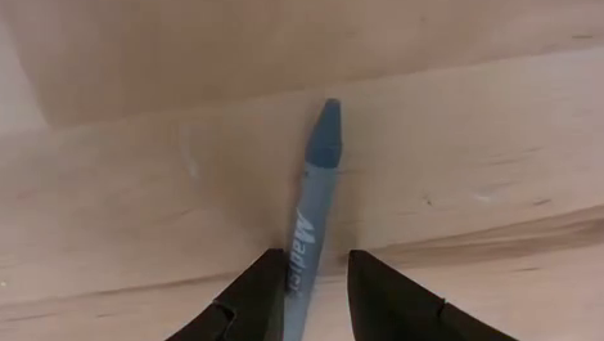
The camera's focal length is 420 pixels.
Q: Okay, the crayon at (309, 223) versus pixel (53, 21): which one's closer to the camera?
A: pixel (53, 21)
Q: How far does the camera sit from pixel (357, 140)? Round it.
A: approximately 0.10 m
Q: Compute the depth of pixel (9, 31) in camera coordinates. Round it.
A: approximately 0.08 m
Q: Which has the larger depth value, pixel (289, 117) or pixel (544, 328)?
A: pixel (544, 328)
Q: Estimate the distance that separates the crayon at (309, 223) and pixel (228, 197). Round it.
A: approximately 0.02 m
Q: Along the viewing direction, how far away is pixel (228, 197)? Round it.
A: approximately 0.10 m
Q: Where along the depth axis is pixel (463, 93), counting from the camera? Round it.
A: approximately 0.09 m
